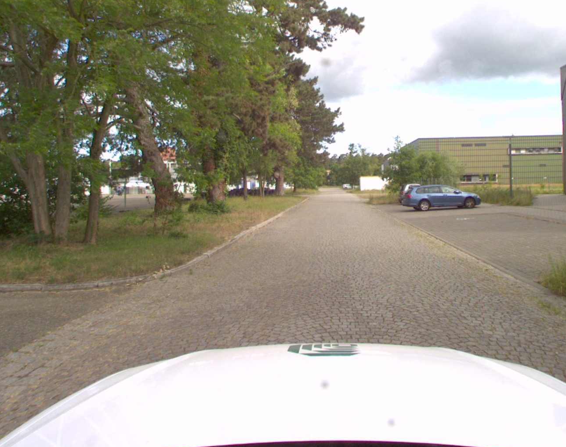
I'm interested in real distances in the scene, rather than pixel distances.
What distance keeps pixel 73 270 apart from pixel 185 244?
281cm

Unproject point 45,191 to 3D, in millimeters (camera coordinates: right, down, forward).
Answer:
(-5349, -770, 10132)

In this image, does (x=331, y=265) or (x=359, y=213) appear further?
(x=359, y=213)

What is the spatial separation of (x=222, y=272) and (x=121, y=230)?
6.96 meters

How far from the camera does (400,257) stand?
897 centimetres

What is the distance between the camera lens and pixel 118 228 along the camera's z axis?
1468cm

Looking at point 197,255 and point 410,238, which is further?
point 410,238

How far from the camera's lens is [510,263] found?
27.2ft

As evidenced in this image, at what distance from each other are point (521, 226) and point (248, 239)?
9322mm

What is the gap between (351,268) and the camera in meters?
7.72

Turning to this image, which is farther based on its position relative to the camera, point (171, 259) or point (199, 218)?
point (199, 218)

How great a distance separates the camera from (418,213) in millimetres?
22073

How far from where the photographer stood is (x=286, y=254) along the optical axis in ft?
32.4

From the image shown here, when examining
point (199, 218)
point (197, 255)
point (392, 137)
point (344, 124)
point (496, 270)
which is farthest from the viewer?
point (344, 124)

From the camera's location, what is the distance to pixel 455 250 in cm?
1007

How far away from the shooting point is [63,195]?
1021 cm

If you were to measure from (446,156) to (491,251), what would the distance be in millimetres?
66099

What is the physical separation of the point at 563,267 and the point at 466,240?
5587mm

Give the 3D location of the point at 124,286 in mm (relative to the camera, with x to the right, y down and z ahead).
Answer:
(-2626, 1005, 7559)

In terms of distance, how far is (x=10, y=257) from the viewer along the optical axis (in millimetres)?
8442

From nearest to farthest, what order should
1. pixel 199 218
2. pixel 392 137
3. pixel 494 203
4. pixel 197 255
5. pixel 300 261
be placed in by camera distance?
pixel 300 261, pixel 197 255, pixel 199 218, pixel 494 203, pixel 392 137

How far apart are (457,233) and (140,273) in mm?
9628

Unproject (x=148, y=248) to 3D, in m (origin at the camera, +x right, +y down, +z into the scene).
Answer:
(-2.95, 0.51, 9.89)
